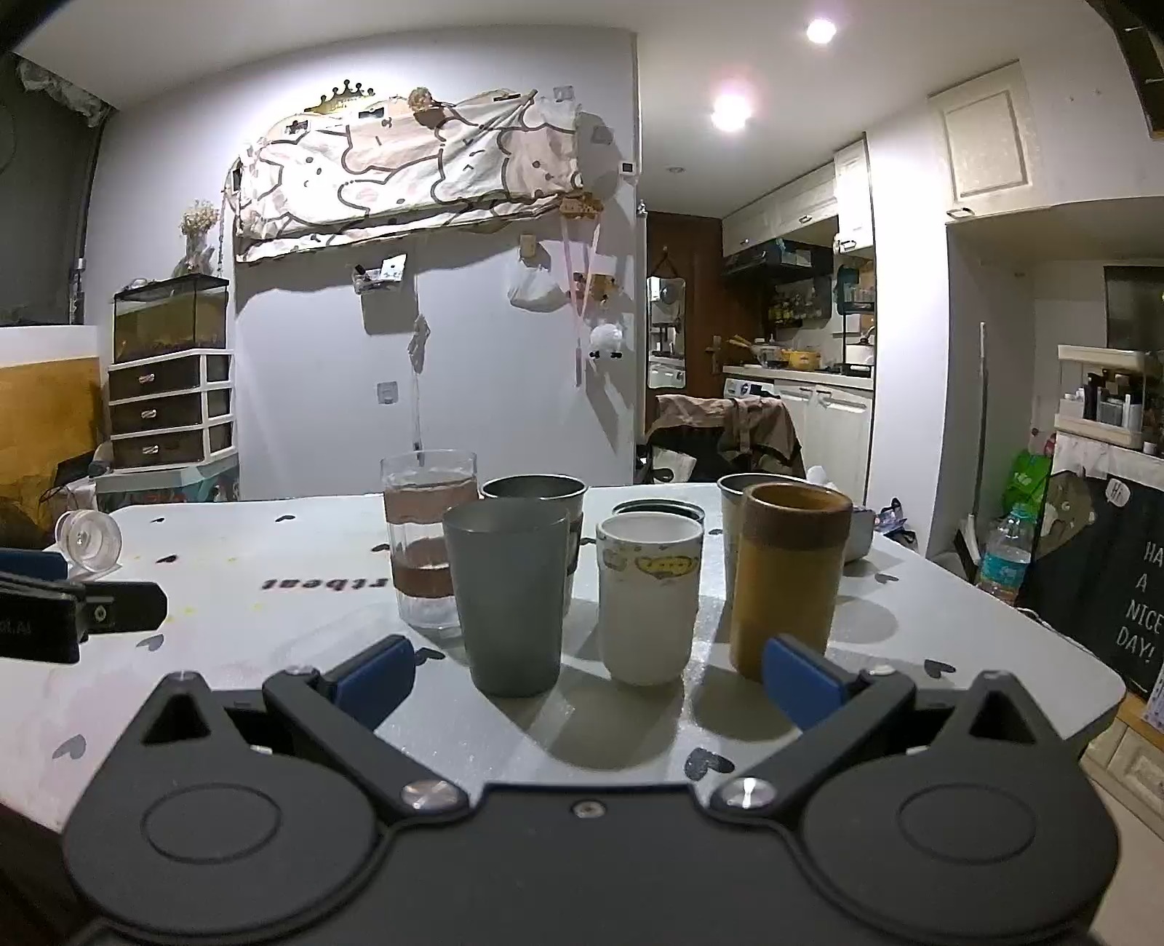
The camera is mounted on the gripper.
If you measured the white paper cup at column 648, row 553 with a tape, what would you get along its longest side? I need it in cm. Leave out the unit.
11.1
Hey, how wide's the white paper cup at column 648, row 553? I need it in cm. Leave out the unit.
5.8
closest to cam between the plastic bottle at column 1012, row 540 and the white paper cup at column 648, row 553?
white paper cup
